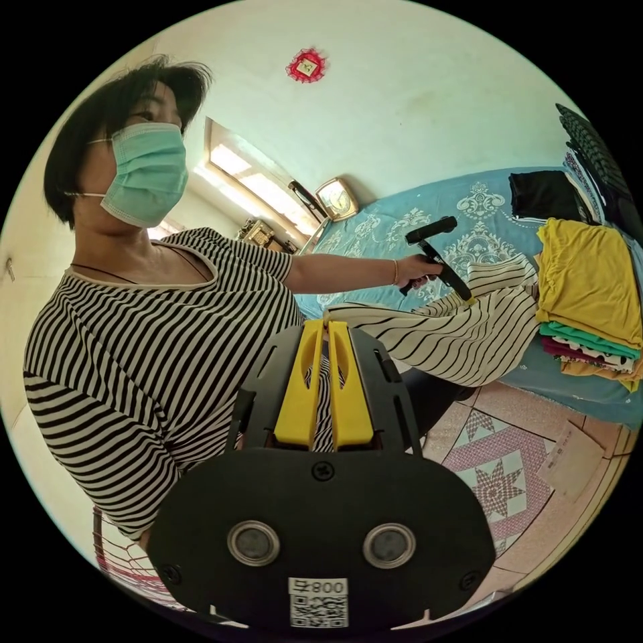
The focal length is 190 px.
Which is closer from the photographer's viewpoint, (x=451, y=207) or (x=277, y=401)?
(x=277, y=401)

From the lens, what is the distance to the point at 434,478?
40mm

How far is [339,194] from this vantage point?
57.43 inches

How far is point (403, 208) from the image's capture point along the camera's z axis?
1031 mm

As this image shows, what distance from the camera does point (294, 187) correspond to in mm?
1730

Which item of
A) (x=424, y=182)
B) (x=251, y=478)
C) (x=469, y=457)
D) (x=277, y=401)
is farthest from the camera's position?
(x=424, y=182)

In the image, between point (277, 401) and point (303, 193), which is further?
point (303, 193)

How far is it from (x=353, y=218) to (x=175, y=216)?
3.604 metres

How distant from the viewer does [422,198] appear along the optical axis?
927mm

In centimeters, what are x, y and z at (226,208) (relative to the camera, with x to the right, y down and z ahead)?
(-186.6, -228.6, 290.0)

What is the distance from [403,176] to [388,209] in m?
0.295

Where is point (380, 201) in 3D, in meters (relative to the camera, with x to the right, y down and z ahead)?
(0.466, -1.046, 1.311)

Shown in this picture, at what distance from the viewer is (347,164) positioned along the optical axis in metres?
1.167

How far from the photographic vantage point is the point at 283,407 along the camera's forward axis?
68mm

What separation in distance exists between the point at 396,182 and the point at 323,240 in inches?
34.52

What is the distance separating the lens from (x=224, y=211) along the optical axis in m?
3.048

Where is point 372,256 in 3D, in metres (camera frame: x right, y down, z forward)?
(0.283, -0.425, 1.045)

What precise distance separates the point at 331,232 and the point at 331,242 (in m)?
0.183

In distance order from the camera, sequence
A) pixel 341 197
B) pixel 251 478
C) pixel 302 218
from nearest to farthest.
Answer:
pixel 251 478 → pixel 341 197 → pixel 302 218

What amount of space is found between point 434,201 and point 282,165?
154.2 centimetres

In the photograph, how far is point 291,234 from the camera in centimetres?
282.7

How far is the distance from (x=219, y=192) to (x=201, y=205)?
74.1cm

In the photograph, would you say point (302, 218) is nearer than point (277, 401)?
No
